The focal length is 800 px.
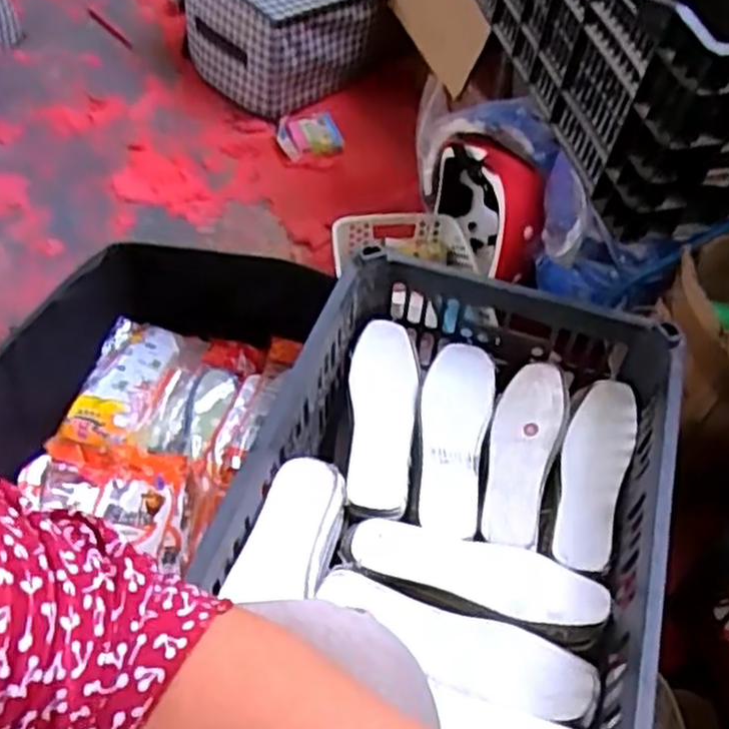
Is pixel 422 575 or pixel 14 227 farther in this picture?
pixel 14 227

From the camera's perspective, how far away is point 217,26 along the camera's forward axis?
1517mm

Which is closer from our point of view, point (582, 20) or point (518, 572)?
point (518, 572)

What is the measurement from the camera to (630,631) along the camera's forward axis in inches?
24.03

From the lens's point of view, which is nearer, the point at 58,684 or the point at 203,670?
the point at 58,684

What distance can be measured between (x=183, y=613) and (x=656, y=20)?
0.694 meters

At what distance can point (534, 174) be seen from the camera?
1120 millimetres

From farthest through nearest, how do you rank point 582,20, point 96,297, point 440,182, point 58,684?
point 440,182
point 96,297
point 582,20
point 58,684

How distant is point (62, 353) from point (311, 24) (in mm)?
781

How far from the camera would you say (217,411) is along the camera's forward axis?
0.995 m

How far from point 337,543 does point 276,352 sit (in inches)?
15.30

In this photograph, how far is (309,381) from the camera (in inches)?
29.29

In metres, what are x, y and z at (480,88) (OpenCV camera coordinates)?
(0.177, -0.417, 1.250)

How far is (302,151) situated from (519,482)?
0.877 metres

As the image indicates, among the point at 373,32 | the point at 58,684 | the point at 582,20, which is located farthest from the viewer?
the point at 373,32

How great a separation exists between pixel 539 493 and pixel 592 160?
0.438 m

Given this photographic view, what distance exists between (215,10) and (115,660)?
1.449m

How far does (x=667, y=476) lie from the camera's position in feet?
2.228

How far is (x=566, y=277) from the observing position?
100.2 cm

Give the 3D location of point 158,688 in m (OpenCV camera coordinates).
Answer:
(-0.071, 0.113, 0.271)

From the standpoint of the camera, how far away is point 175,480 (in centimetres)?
92.5

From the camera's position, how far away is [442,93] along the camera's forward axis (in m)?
1.253

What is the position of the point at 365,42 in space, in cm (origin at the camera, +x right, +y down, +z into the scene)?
(0.2, -58.5, 151.3)
